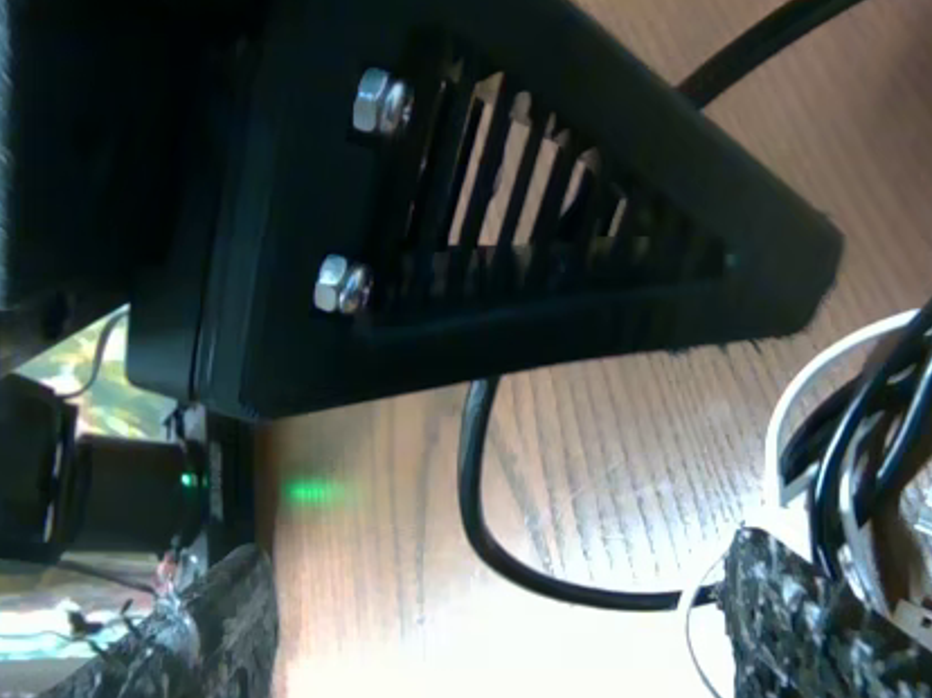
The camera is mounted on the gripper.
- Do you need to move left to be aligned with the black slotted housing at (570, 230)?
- no
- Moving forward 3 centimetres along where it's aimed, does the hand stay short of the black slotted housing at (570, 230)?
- no
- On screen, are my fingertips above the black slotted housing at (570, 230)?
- no
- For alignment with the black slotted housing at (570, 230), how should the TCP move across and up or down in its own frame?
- right by 1.1 centimetres and up by 4.7 centimetres
